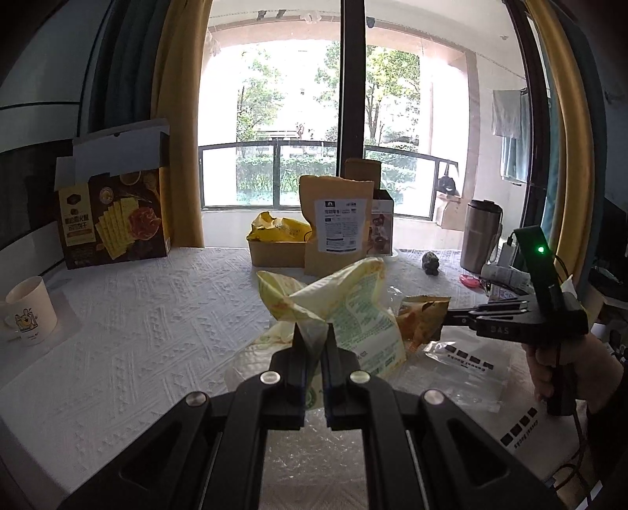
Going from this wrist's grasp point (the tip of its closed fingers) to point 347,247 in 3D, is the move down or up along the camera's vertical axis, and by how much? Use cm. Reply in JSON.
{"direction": "up", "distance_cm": 7.2}

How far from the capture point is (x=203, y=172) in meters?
2.091

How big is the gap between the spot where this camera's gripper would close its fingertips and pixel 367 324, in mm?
42

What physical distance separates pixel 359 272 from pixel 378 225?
0.390 meters

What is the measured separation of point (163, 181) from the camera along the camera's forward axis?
467 mm

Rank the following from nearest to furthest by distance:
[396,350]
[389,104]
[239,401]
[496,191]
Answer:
[239,401] < [396,350] < [496,191] < [389,104]

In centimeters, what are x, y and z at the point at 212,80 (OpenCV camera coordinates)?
(-93.6, -178.7, 164.1)

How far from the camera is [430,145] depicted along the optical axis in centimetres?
202.6

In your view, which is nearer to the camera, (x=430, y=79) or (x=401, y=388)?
(x=401, y=388)

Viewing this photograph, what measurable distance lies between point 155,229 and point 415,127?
2.419 meters

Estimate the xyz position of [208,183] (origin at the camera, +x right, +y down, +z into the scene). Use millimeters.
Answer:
(-1015, -836, 2148)

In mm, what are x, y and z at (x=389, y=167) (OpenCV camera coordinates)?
(758, -953, 2071)

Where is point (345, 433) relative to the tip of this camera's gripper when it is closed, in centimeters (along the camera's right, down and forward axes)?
(3.1, 11.1, 4.4)

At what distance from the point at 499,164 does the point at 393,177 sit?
41.80 inches

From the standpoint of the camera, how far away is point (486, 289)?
0.394 metres

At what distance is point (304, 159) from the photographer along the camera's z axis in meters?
2.043

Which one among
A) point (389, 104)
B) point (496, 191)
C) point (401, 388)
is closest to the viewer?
point (401, 388)

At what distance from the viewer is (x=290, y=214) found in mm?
2185

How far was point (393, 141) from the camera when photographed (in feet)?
6.622

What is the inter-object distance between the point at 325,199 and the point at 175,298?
30.6 cm

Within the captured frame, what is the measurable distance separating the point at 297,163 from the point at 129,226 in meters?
1.852

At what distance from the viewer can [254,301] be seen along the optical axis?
1.217 ft

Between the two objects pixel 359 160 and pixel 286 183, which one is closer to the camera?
pixel 359 160

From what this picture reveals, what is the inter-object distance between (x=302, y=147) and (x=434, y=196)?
137.0 cm

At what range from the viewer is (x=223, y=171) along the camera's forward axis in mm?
2096

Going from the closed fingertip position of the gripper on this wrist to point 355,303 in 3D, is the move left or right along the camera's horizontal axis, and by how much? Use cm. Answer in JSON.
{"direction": "right", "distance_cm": 2.7}

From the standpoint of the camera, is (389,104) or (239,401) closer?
(239,401)
